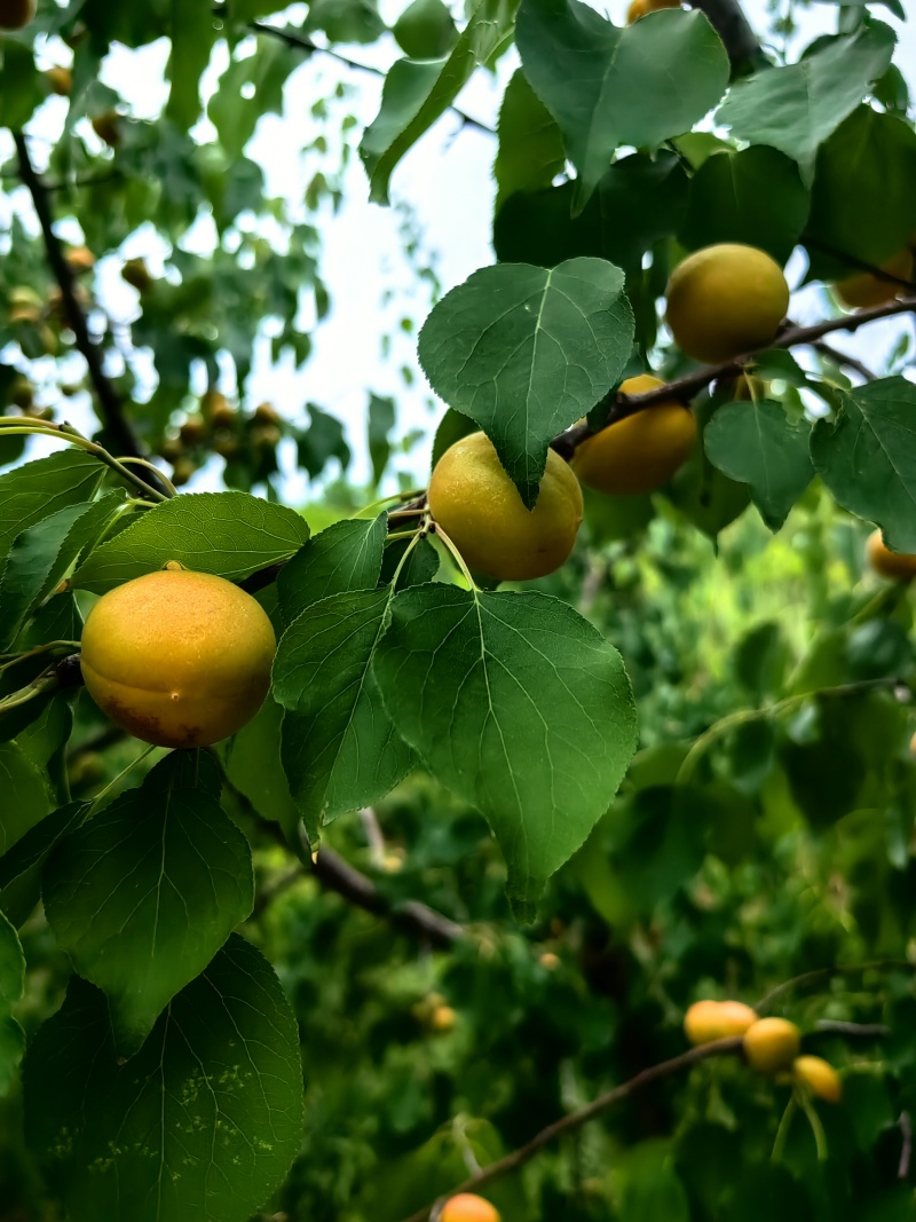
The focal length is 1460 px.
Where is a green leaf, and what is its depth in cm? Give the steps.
Location: (512, 716)
Opposite edges: (434, 584), (583, 841)
Size in pixels = sqrt((583 - 434)**2 + (841 - 584)**2) = 297 px
True size ~ 6.6 cm
Distance = focal length * true size / size in pixels = 1460 * 6.6 / 297 = 32.4 cm
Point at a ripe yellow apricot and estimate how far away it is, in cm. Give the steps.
Location: (179, 656)
Opposite edges: (84, 646), (269, 669)
Size in pixels = sqrt((269 - 84)**2 + (669 - 646)**2) = 186 px
True size ~ 4.4 cm
Distance = focal length * true size / size in pixels = 1460 * 4.4 / 186 = 34.5 cm
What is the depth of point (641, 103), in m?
0.385
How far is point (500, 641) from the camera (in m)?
0.340
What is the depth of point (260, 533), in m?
0.370
